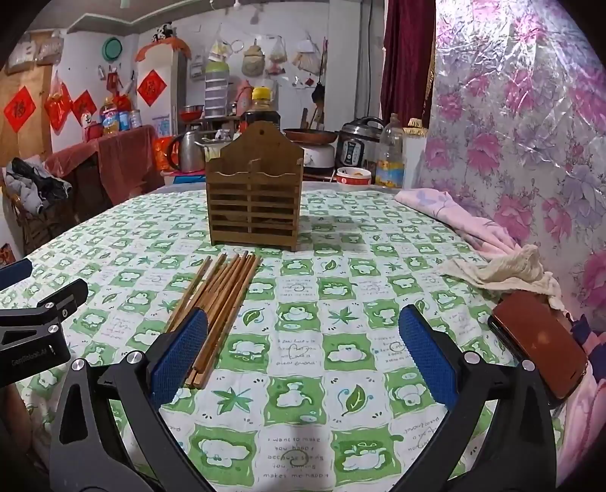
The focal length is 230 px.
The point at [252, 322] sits 21.4 centimetres from the camera.
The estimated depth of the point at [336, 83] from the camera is 187.9 centimetres.
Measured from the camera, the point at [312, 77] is 199.2 centimetres away.
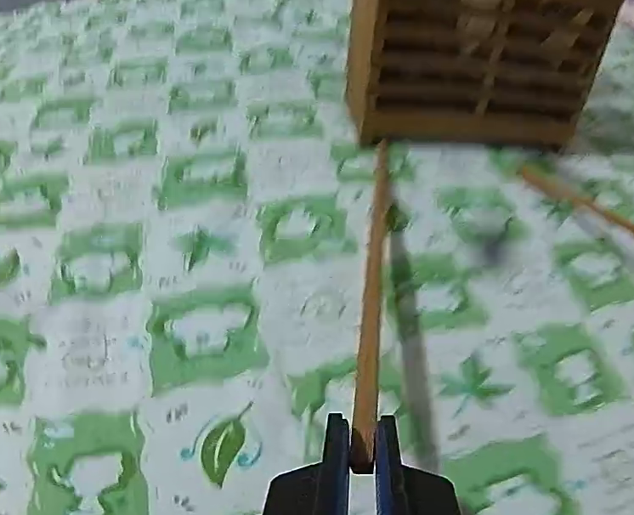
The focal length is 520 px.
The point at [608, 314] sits 21.4 centimetres from the camera.
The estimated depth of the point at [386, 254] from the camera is 23.0 centimetres.
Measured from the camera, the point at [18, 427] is 15.6 centimetres away.
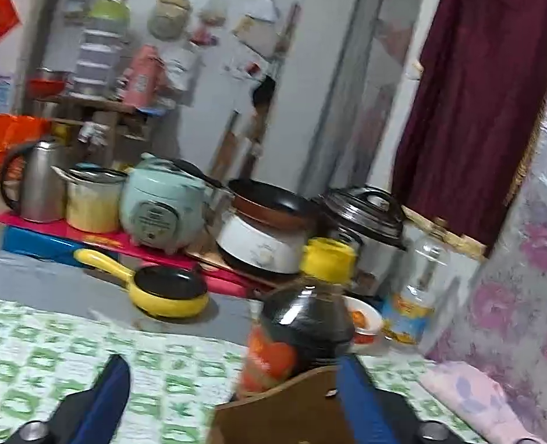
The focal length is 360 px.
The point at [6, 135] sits 143.8 centimetres from the camera.
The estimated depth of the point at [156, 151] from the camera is 224.3 centimetres.
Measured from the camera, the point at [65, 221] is 84.9 centimetres away.
